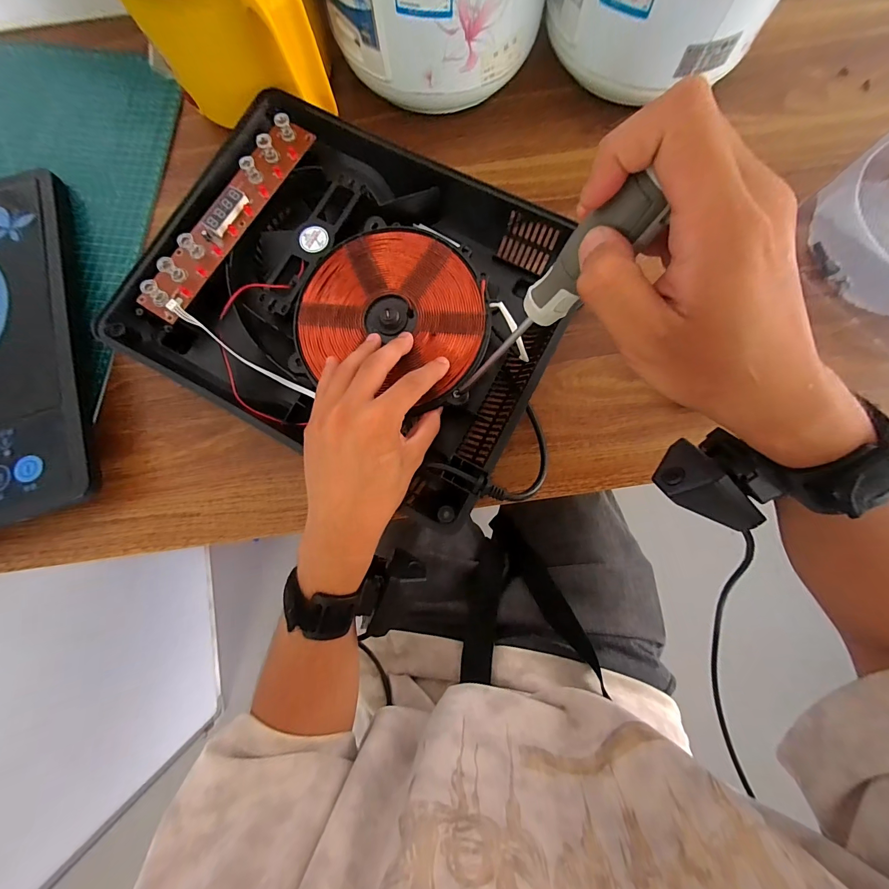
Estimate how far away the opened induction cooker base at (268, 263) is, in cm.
32.5
